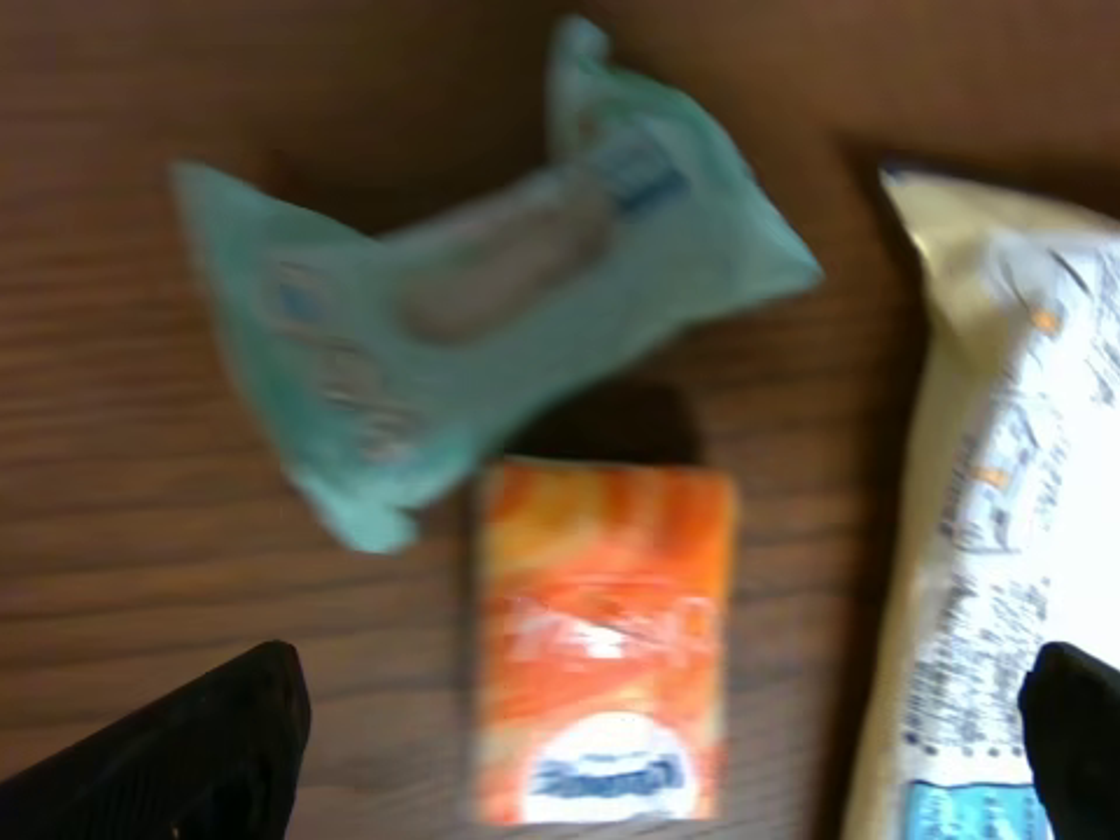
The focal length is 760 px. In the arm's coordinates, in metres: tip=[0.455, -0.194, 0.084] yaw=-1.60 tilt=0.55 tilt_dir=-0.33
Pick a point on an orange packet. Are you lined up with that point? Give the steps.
Orange packet: pixel (603, 572)
Spot straight below the gripper: (603, 611)
Gap right in the picture ~ 0.000 m
Gap up in the picture ~ 0.008 m
Picture right, in the arm's axes = (cos(yaw), sin(yaw)) = (cos(-1.60), sin(-1.60)) = (-0.029, -1.000)
Picture up, in the arm's axes = (-sin(yaw), cos(yaw)) = (1.000, -0.029)
Move = gap right * picture right + gap up * picture up = 0.000 * (-0.029, -1.000) + 0.008 * (1.000, -0.029) = (0.008, 0.000) m
New position = tip + move = (0.455, -0.194) + (0.008, 0.000) = (0.463, -0.194) m
Length of the move = sqrt(0.008**2 + 0.000**2) = 0.008 m
Lined up (within 0.02 m)? 0.008 < 0.02, so yes
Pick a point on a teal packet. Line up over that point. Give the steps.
Teal packet: pixel (407, 337)
Spot straight below the gripper: (603, 611)
Gap right in the picture ~ -0.038 m
Gap up in the picture ~ 0.052 m
Picture right, in the arm's axes = (cos(yaw), sin(yaw)) = (cos(-1.60), sin(-1.60)) = (-0.029, -1.000)
Picture up, in the arm's axes = (-sin(yaw), cos(yaw)) = (1.000, -0.029)
Move = gap right * picture right + gap up * picture up = -0.038 * (-0.029, -1.000) + 0.052 * (1.000, -0.029) = (0.053, 0.036) m
New position = tip + move = (0.455, -0.194) + (0.053, 0.036) = (0.508, -0.158) m
Length of the move = sqrt(0.053**2 + 0.036**2) = 0.064 m
Already lined up (within 0.02 m)? 0.064 >= 0.02, so no
